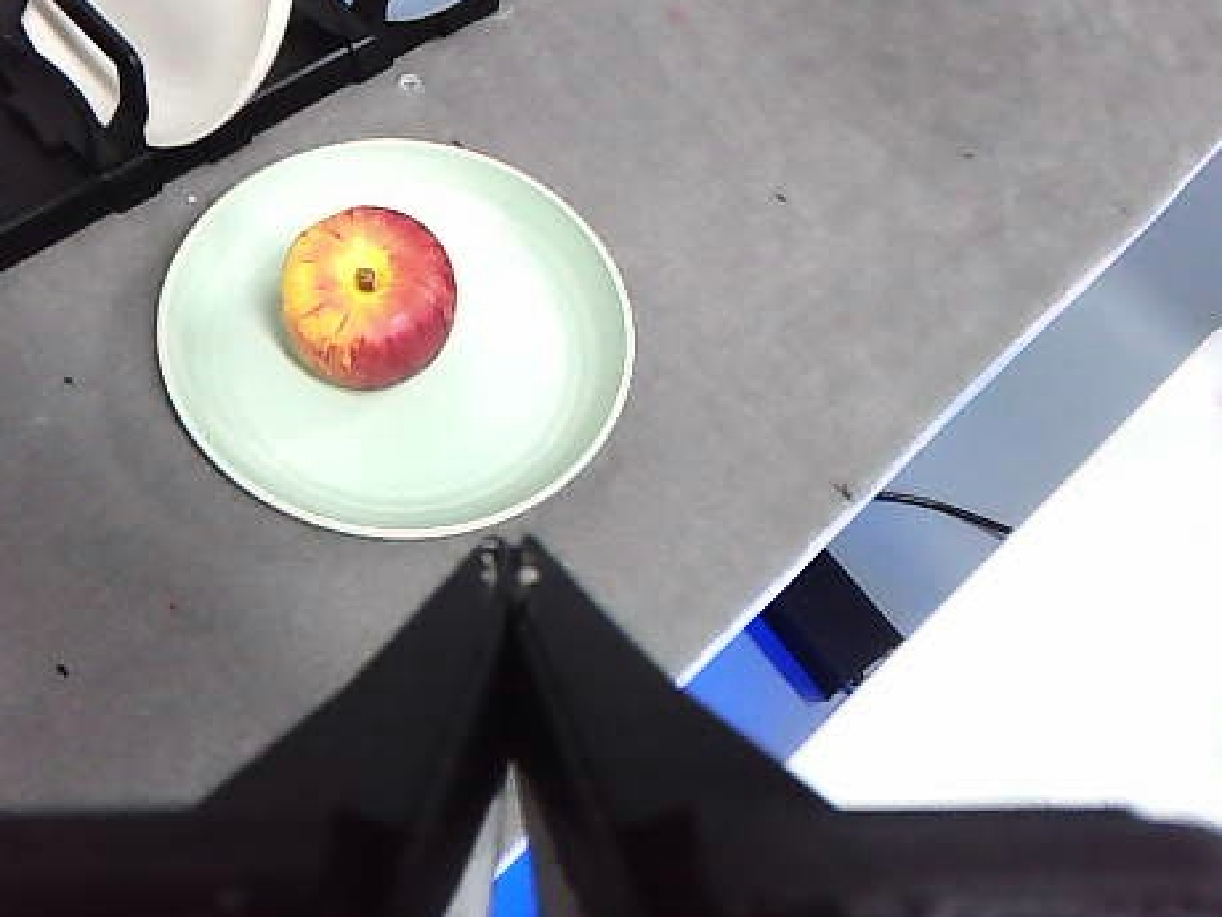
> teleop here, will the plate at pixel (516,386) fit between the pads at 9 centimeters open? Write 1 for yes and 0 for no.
0
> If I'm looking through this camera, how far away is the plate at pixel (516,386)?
~20.5 inches.
